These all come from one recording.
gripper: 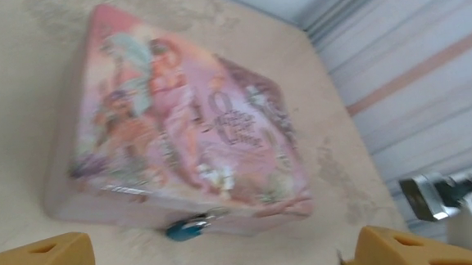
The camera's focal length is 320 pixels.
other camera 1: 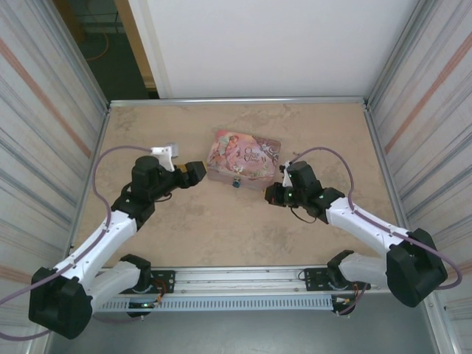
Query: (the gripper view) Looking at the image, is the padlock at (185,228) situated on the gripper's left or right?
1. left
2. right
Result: 1. left
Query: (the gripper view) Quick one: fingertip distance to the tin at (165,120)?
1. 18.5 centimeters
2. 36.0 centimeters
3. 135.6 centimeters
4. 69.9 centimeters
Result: 1. 18.5 centimeters
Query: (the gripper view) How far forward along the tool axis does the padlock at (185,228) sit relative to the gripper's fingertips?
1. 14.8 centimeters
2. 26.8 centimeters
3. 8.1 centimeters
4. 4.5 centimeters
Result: 1. 14.8 centimeters
